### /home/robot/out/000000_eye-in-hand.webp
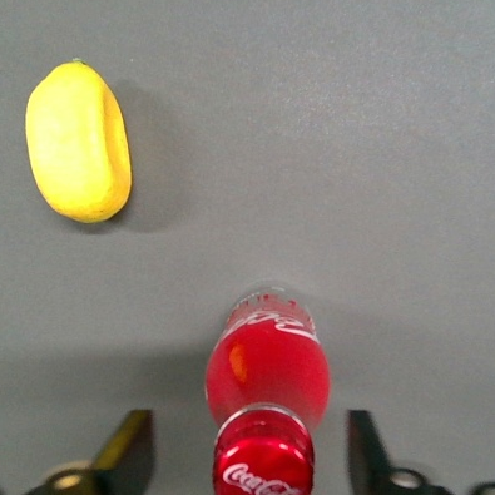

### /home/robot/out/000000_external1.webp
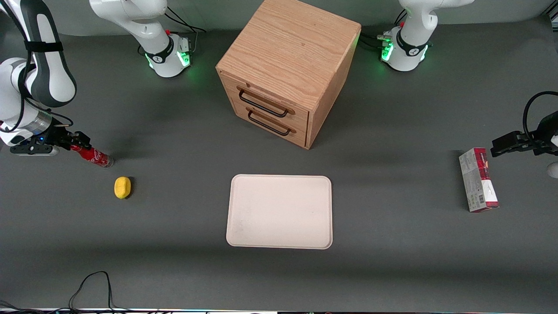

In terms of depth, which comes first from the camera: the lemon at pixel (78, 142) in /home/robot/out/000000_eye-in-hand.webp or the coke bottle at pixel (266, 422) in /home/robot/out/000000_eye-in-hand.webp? The coke bottle.
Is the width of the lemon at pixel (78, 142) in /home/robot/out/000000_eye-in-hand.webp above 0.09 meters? No.
